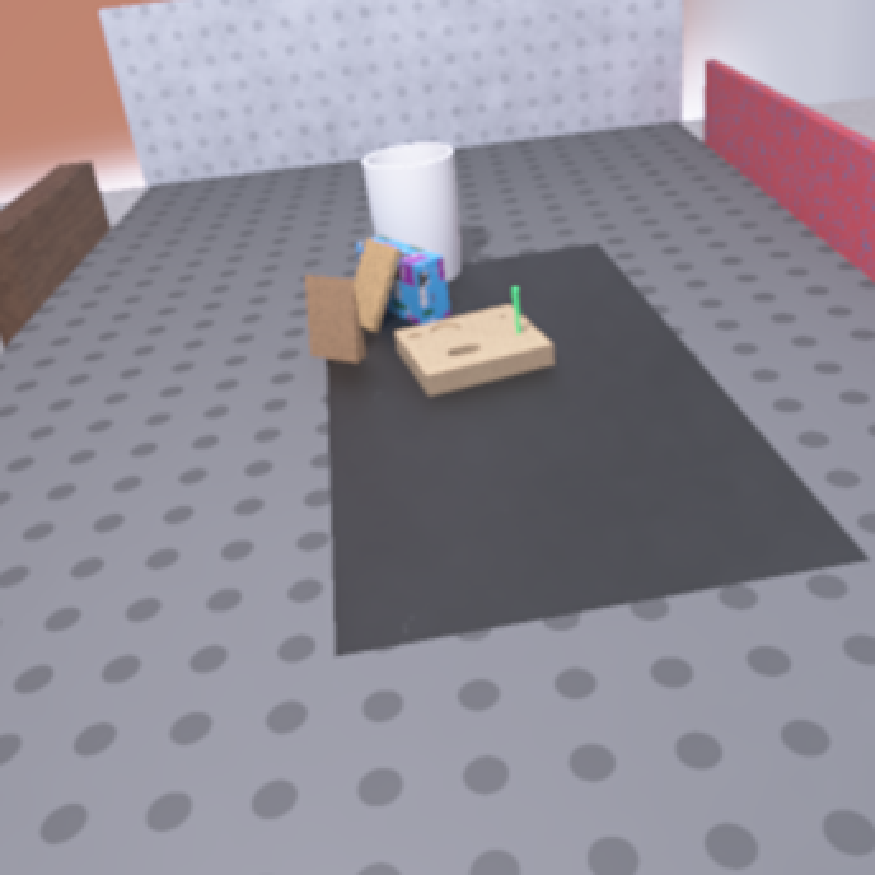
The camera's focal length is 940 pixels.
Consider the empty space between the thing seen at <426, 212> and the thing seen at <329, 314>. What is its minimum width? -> 176 millimetres
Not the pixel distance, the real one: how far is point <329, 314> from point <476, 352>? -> 174 millimetres
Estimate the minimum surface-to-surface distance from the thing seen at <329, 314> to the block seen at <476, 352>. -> 35 millimetres
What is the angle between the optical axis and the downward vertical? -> 60°
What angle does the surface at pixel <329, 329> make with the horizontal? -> 79°
